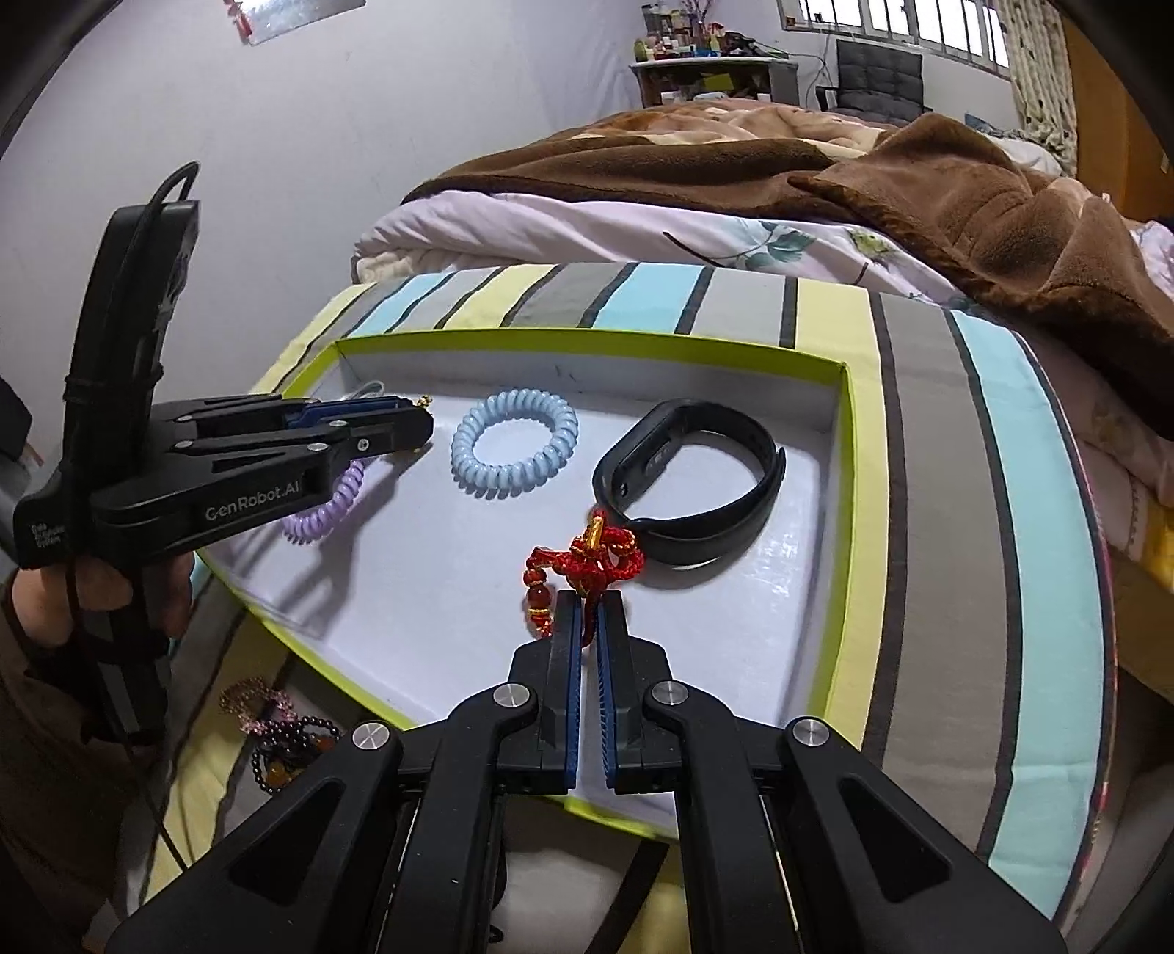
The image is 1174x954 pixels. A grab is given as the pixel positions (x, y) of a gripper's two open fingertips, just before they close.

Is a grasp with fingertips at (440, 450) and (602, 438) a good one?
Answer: Yes

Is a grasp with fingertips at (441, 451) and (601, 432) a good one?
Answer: Yes

